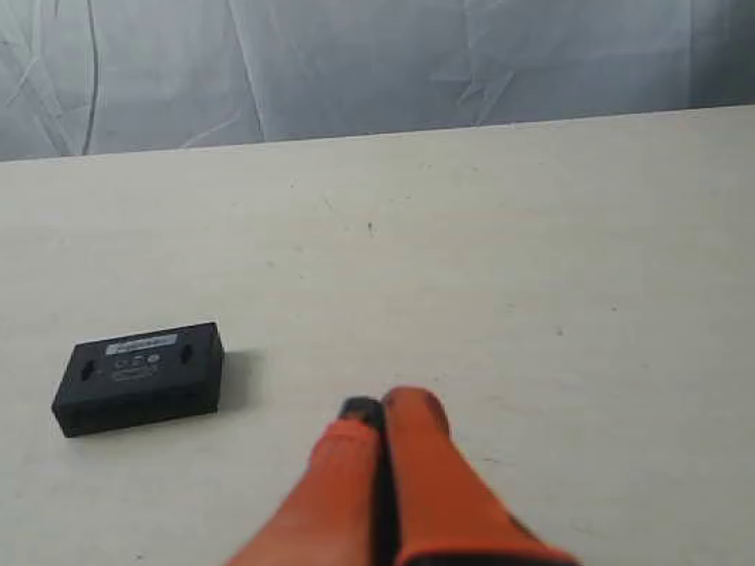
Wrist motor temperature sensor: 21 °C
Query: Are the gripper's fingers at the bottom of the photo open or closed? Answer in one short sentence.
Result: The gripper's fingers are closed together.
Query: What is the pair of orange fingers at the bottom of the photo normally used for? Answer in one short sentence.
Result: They are used for gripping and picking up objects.
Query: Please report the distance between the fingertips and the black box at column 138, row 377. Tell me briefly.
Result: Approximately 11.7 inches.
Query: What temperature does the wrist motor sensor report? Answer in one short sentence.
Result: The wrist motor sensor reports 21 °C.
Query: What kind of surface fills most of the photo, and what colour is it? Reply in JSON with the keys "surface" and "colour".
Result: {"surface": "flat tabletop", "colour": "pale beige"}
